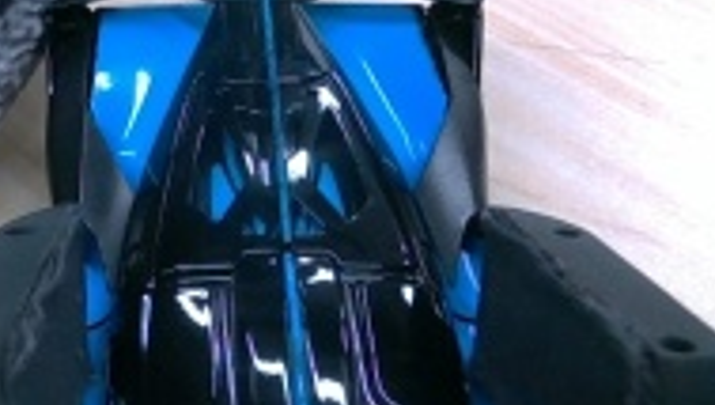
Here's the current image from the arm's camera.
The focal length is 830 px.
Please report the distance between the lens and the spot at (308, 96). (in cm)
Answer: 10.0
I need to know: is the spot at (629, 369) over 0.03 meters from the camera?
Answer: Yes.
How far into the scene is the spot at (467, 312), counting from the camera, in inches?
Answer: 3.7
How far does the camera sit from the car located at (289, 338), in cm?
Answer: 8.2
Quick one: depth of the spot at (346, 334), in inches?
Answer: 3.3
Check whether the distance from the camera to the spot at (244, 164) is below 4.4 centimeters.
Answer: No.
